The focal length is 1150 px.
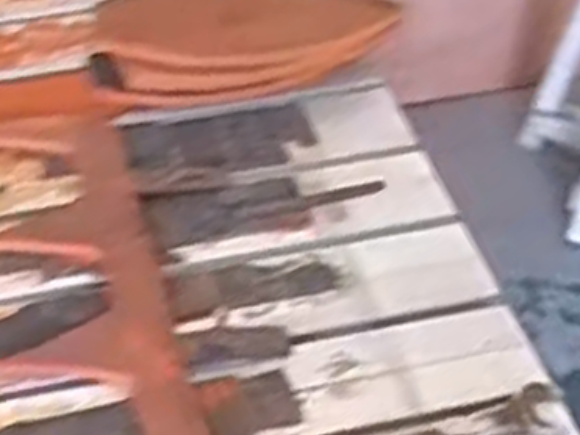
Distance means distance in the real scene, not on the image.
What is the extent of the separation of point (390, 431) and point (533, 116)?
1400 mm

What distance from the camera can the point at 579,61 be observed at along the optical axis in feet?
6.791

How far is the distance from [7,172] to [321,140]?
30.9 centimetres

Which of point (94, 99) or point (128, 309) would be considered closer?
point (128, 309)

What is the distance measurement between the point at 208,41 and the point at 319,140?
0.480 ft

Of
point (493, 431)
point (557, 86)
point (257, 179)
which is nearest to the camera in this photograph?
point (493, 431)

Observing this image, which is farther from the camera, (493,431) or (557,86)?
(557,86)

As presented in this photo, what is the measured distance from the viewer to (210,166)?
1.098 metres

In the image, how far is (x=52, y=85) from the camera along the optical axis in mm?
1168

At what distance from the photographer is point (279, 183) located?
1.088 meters

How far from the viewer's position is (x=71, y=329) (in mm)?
941

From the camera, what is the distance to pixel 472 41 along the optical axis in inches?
93.11

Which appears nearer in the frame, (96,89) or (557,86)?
(96,89)

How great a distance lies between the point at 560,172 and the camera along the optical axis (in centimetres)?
225.4

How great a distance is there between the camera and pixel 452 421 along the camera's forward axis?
914 millimetres

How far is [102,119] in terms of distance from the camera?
1.135 metres

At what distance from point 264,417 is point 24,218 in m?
0.308

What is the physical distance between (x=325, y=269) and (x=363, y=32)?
28.1 centimetres

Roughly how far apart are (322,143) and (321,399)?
312 millimetres

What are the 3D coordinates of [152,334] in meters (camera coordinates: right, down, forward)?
(-0.113, 0.096, 0.945)

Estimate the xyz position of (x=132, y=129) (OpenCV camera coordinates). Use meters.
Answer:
(-0.155, -0.087, 1.129)

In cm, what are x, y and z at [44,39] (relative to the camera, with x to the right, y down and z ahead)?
(-26.2, -18.9, 122.2)

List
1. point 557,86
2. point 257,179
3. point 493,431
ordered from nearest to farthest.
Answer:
1. point 493,431
2. point 257,179
3. point 557,86
